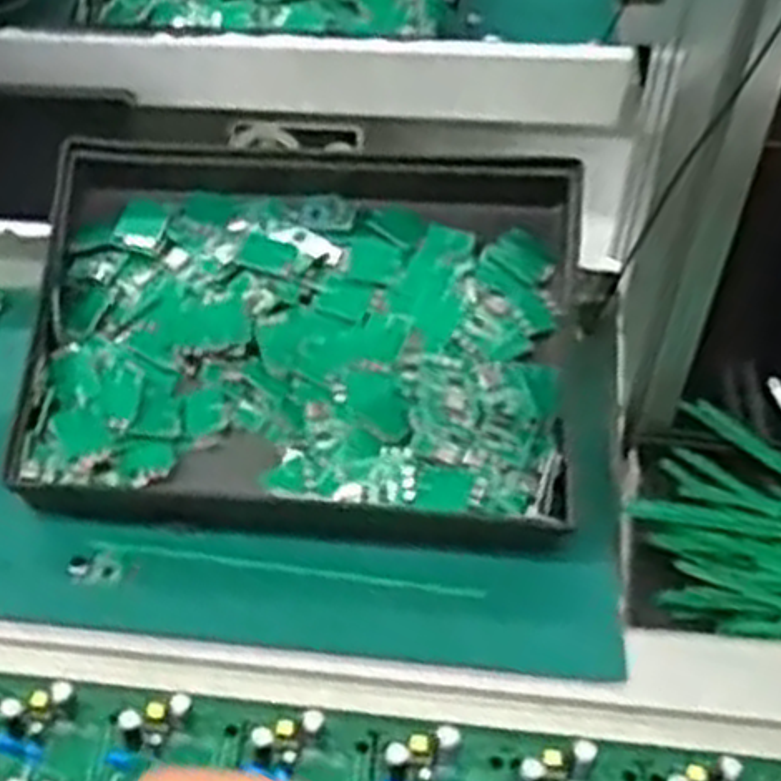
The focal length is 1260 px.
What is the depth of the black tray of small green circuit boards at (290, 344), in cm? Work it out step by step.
Edges: (30, 344), (569, 344)
True size ≈ 23.1 cm
Apparent size = 569 - 30 = 539 px
Distance from the camera = focal length × true size / apparent size = 1260 × 23.1 / 539 = 54.0 cm
